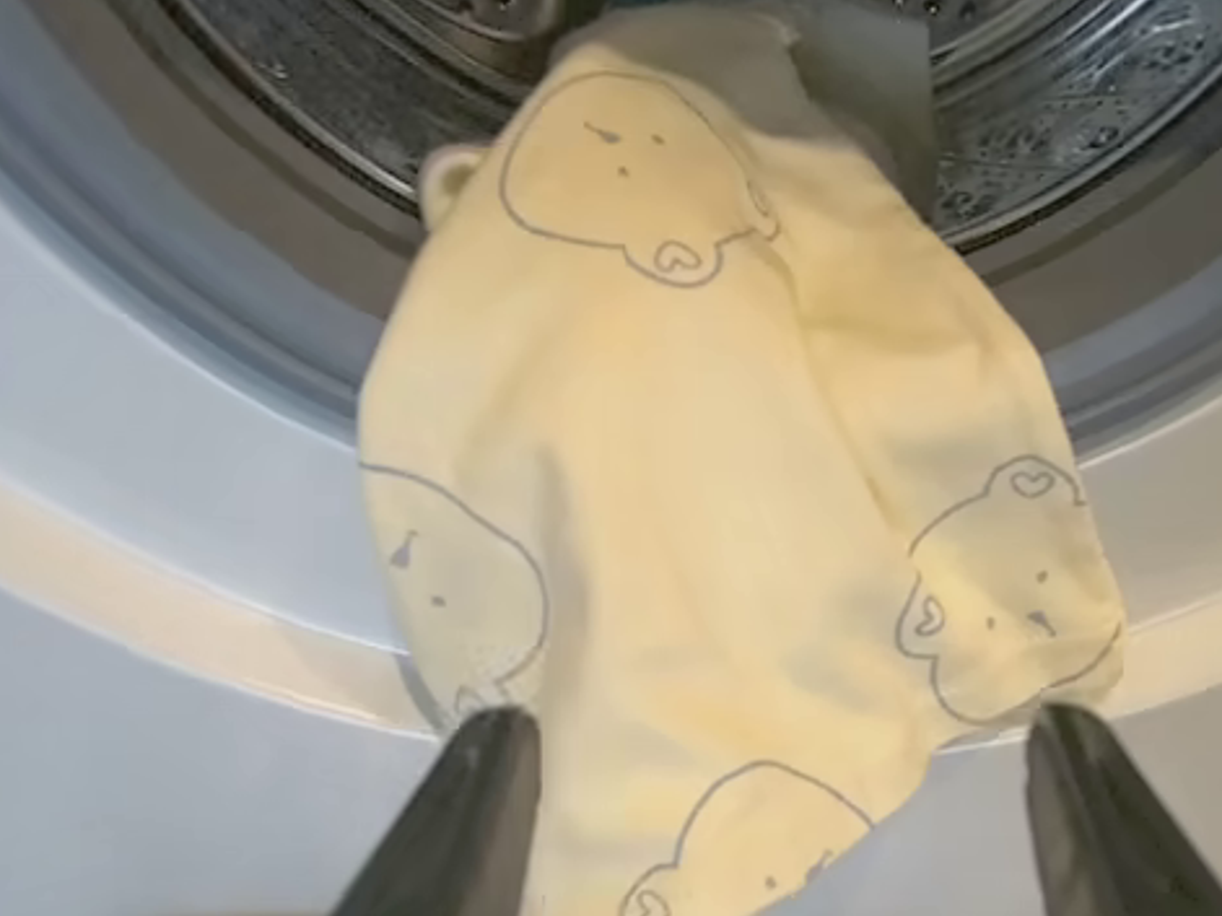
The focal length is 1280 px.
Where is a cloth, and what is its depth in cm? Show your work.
Pixel: (740, 548)
Opposite edges: (571, 51), (839, 856)
Span in the image = sqrt((839 - 571)^2 + (856 - 51)^2) = 848 px
Real span: about 20.5 cm
Depth = focal length * real span / span in the image = 1280 * 20.5 / 848 = 30.9 cm
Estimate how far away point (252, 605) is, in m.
0.327
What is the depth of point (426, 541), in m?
0.287
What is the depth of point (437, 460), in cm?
27.9
